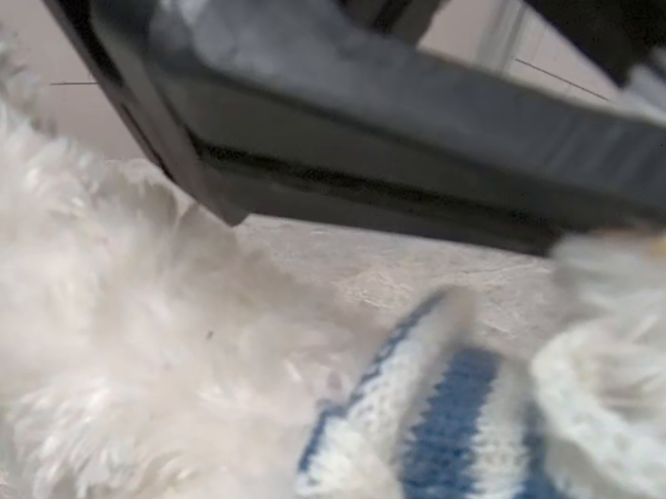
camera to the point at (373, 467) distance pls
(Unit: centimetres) Approximately 7.1 cm
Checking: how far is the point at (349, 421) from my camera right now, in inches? Approximately 2.9 in
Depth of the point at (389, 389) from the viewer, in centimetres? Approximately 7.8 cm
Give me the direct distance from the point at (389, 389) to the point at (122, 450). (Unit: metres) Approximately 0.037 m
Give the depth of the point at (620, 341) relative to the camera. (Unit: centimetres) Approximately 8.2 cm
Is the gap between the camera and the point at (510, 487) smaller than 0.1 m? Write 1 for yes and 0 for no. 1
